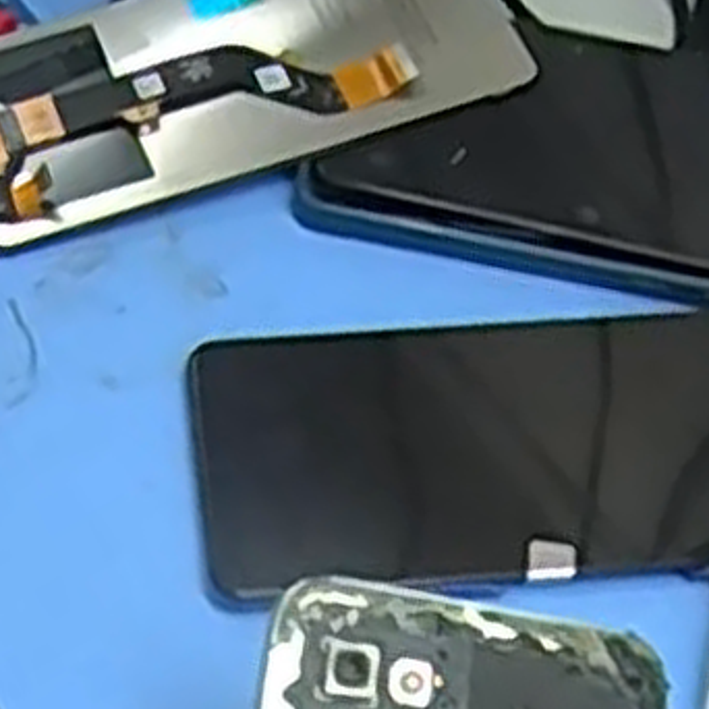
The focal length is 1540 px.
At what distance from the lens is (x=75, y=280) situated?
1.315ft

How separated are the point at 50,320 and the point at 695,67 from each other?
8.43 inches

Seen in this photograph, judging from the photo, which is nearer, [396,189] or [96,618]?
[96,618]

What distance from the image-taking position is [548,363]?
0.615 meters

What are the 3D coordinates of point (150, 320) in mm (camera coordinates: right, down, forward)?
(-53, -9, 395)

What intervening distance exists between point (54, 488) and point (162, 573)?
0.115ft

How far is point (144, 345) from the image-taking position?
391mm

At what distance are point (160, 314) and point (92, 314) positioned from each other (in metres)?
0.018

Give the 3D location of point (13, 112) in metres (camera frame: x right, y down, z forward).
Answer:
(-0.093, -0.066, 0.413)

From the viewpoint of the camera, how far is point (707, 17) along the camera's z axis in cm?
47.7

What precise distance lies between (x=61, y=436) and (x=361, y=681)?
0.405ft

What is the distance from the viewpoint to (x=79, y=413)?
0.377 m

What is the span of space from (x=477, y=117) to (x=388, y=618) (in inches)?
7.36

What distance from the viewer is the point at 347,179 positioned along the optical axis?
0.423m

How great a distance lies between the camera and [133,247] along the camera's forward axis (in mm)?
408

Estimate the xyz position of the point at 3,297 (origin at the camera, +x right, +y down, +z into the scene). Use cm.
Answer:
(-9.1, -1.5, 39.2)

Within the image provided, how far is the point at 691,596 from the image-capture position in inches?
14.47

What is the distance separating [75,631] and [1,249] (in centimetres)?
11.1

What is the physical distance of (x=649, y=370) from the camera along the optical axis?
0.628 m
